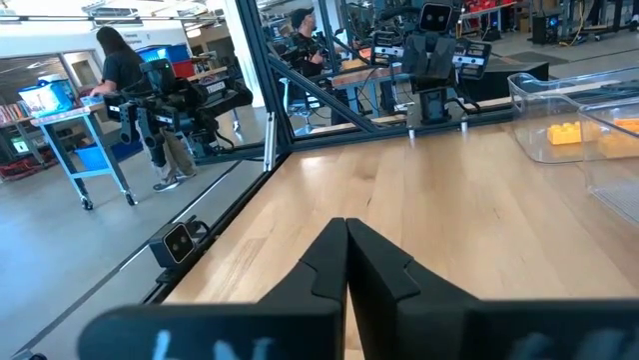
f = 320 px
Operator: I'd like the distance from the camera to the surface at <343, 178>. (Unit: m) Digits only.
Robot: 0.576
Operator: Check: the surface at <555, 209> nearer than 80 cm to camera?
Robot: Yes
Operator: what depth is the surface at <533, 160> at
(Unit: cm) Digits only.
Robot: 47.6
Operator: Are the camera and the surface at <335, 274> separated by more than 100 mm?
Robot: No
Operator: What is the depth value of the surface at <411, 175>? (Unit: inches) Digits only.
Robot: 20.7
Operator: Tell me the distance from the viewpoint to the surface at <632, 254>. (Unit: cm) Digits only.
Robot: 28.1
